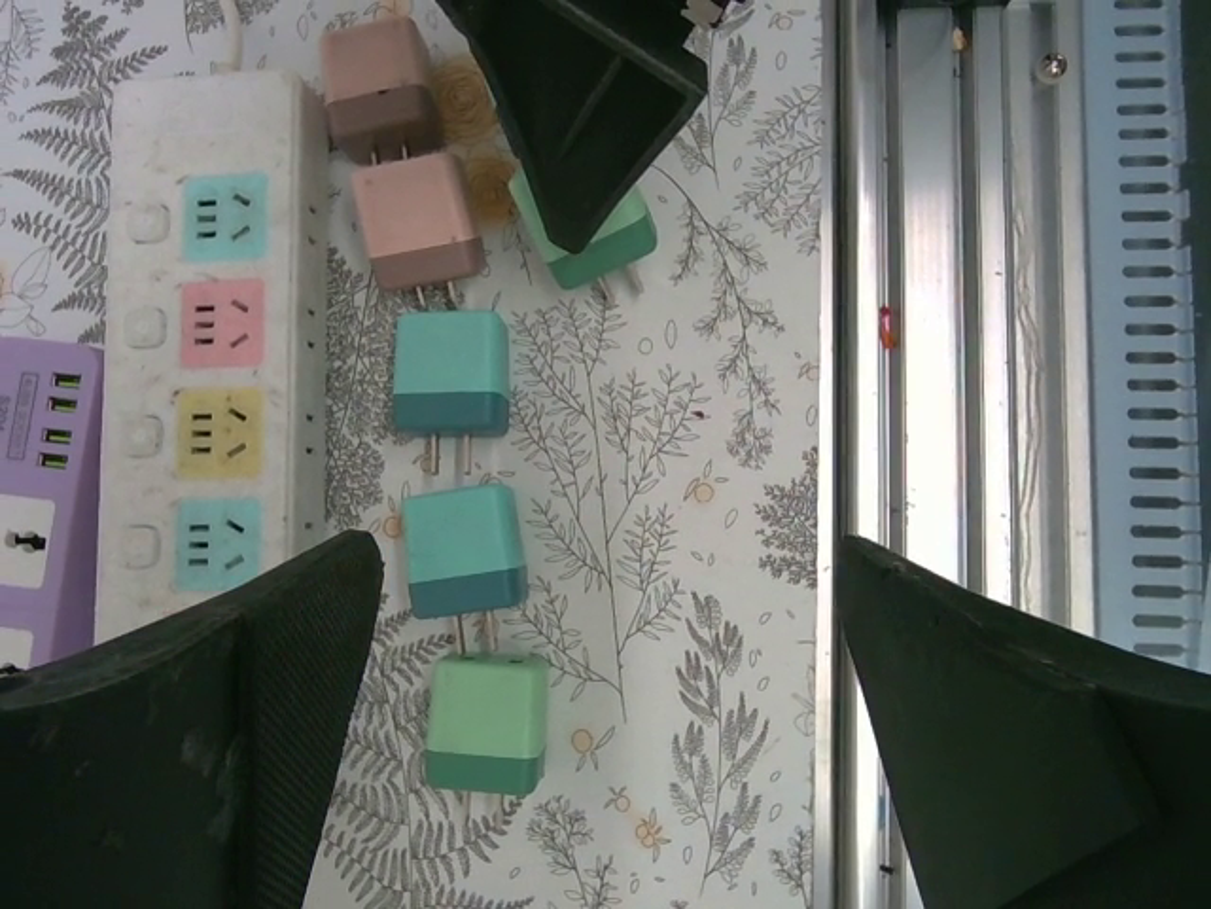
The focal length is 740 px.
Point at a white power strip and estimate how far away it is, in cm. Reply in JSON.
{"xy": [294, 285], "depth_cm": 28.2}
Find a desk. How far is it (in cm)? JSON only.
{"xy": [701, 474], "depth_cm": 29.2}
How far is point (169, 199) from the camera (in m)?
0.287
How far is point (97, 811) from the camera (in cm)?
6.8
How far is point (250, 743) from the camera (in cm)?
9.6
